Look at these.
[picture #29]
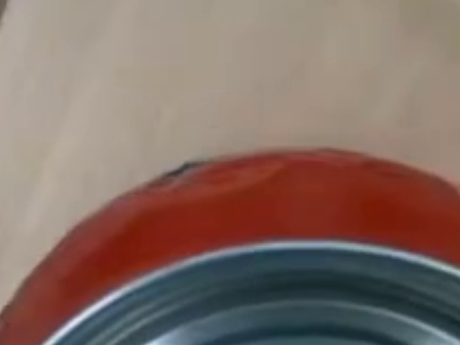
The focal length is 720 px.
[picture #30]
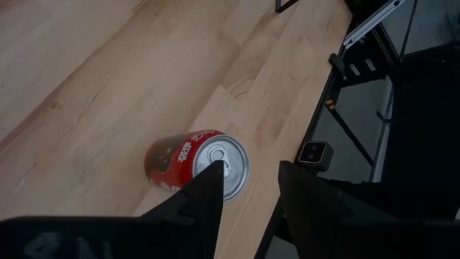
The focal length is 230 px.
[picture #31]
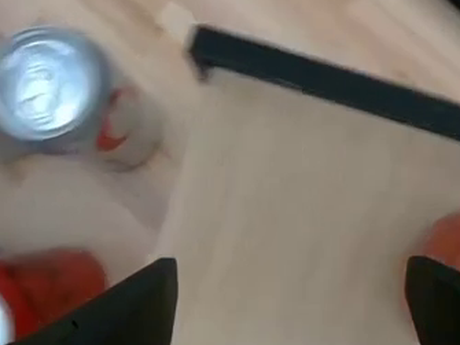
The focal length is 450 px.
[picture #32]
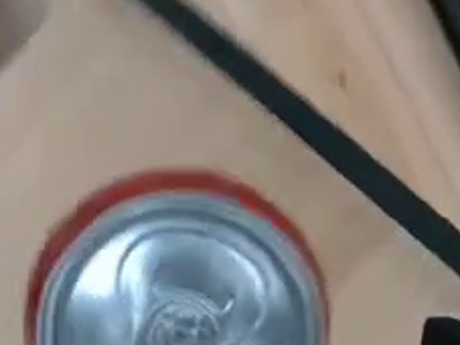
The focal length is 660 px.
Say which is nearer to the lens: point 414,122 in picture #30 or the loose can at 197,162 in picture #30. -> The loose can at 197,162 in picture #30.
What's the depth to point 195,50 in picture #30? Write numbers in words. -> Thirty-three centimetres.
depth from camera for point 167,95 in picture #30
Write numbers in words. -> Thirty centimetres.
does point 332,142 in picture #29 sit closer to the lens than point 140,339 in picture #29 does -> No.
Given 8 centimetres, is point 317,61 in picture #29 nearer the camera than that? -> No.
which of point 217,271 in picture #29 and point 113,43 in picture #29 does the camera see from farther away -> Point 113,43 in picture #29.
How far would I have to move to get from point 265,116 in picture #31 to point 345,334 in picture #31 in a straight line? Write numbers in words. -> Nine centimetres.
